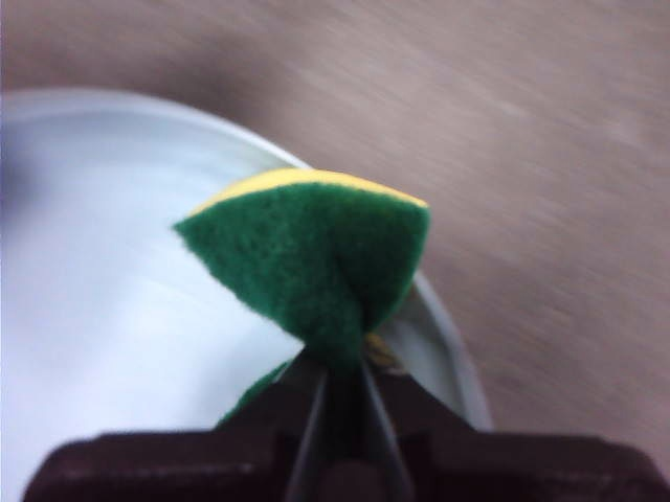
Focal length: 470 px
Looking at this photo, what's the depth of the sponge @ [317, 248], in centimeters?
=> 10.9 cm
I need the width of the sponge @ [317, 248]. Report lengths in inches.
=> 2.0 in
